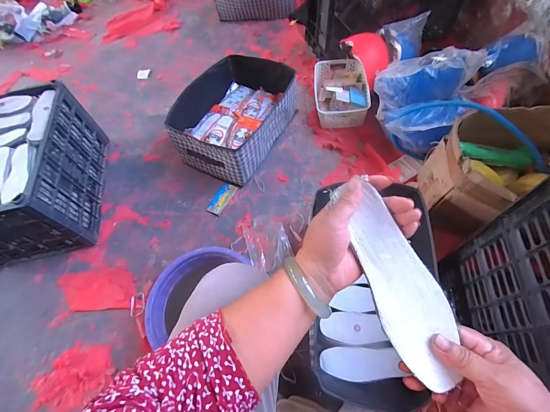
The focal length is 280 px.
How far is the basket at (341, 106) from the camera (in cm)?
110.7
